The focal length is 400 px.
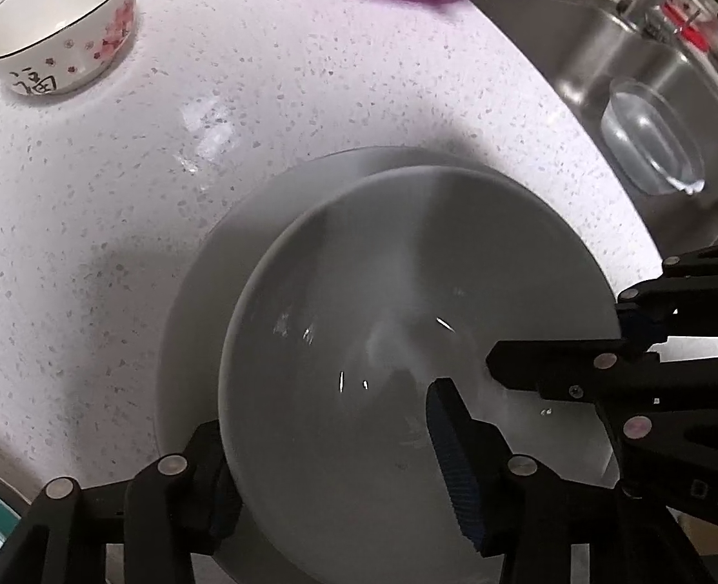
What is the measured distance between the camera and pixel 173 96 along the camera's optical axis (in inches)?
7.71

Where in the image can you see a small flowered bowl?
(58, 22)

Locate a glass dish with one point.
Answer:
[651, 139]

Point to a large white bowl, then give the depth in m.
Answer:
(358,339), 0.146 m

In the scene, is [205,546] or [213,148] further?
[213,148]

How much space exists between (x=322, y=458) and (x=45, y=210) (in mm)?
189

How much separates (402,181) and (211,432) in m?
0.089

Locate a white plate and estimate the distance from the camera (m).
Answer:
(203, 287), 0.109 m

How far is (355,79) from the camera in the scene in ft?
0.741

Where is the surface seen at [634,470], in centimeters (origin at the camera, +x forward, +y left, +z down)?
(6.4, -6.0, 3.8)

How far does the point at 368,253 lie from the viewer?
13.3 centimetres

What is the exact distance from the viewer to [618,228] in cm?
23.6

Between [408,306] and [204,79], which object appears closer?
[408,306]

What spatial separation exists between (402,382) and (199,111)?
18.1cm

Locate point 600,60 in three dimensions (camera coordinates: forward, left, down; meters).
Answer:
(0.540, -0.452, -0.429)

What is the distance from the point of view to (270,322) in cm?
10.8

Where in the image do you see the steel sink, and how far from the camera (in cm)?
(603, 61), 53.9 cm

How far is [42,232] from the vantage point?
157 millimetres

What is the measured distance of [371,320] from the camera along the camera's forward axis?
0.147 m

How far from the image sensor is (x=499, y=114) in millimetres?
243

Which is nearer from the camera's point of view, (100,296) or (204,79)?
(100,296)

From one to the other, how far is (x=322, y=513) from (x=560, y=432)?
0.309ft
